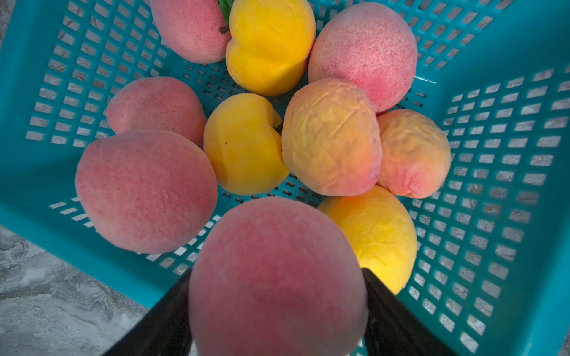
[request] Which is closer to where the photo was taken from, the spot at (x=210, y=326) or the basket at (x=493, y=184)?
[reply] The spot at (x=210, y=326), it seems.
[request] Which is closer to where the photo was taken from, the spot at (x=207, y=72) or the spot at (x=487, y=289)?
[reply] The spot at (x=487, y=289), it seems.
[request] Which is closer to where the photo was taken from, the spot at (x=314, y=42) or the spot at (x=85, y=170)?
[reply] The spot at (x=85, y=170), it seems.
